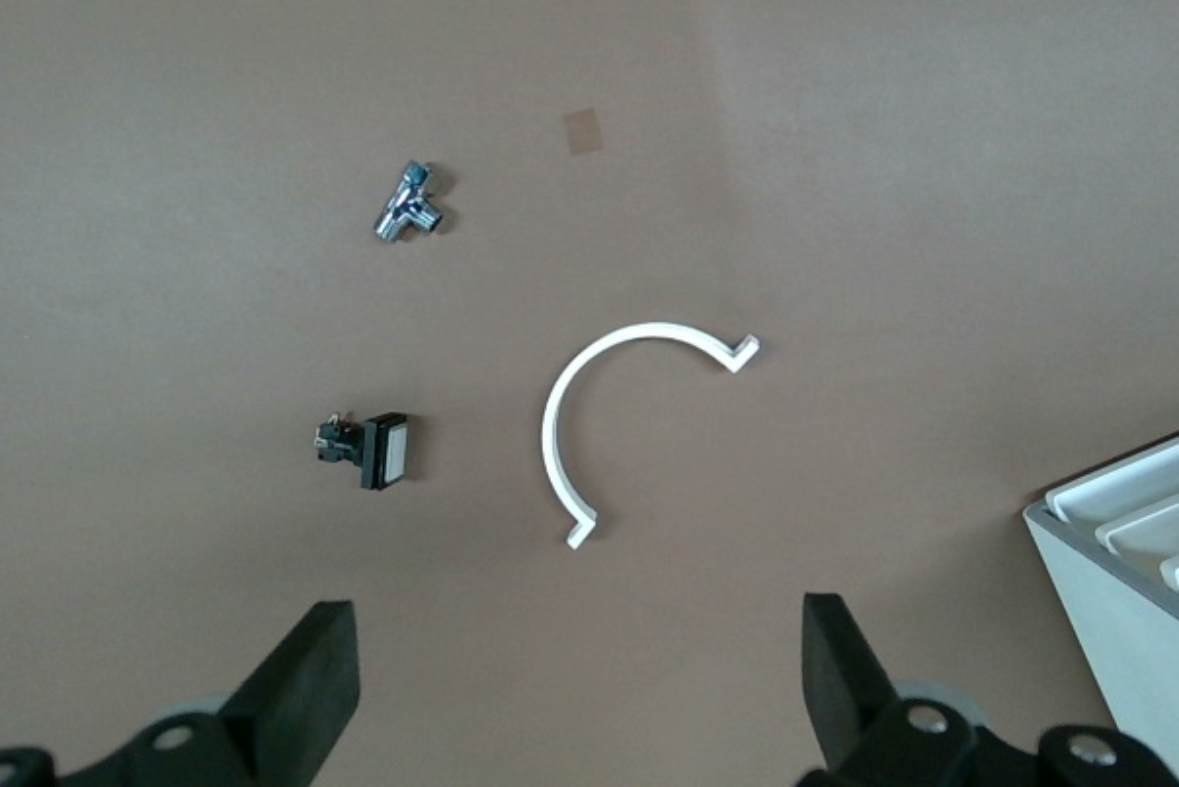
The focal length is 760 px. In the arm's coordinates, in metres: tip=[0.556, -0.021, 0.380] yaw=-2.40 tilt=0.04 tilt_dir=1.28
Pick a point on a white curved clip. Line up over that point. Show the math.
White curved clip: pixel (734, 358)
Spot straight below the gripper: (636, 354)
Error right in the image ≈ 0.069 m
Error up in the image ≈ -0.001 m
Image right, in the arm's axes = (cos(yaw), sin(yaw)) = (cos(-2.40), sin(-2.40)) = (-0.737, -0.675)
Image up, in the arm's axes = (-sin(yaw), cos(yaw)) = (0.675, -0.737)
Move = error right × image right + error up × image up = 0.069 × (-0.737, -0.675) + (-0.001) × (0.675, -0.737) = (-0.052, -0.046) m
Target = tip + move = (0.556, -0.021) + (-0.052, -0.046) = (0.504, -0.067) m
Distance to move = √((-0.052)² + (-0.046)²) = 0.069 m
Already lined up (within 0.02 m)? 0.069 ≥ 0.02, so no
